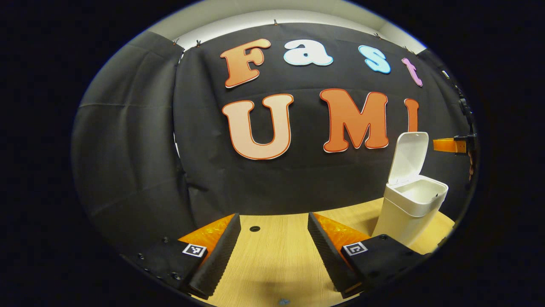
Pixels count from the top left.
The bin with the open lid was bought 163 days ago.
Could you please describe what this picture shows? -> A fisheye view from a gripper shows a wooden table with an open bin on it, in front of a dark curtain decorated with large colourful letters.
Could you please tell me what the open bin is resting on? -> The open bin is on the wooden table.
Give me the direct distance from point (373, 137) to the pale wood-grain table located at (276, 255). Report lengths in centimetres. No need to be exact. -> 69
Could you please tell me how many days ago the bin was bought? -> 163 days
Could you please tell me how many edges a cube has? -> A cube has twelve edges.
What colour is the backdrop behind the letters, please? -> The backdrop is black.
